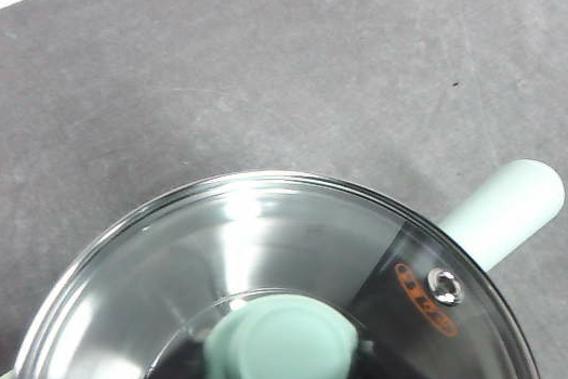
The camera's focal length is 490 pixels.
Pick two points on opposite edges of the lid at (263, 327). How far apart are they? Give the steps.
Physical size ≈ 15.7 cm
Edge pixels: (37, 315), (523, 341)
Size in pixels = sqrt((523 - 37)^2 + (341 - 315)^2) = 487 px
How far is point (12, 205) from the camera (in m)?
0.331
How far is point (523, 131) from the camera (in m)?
0.383
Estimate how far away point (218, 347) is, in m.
0.115
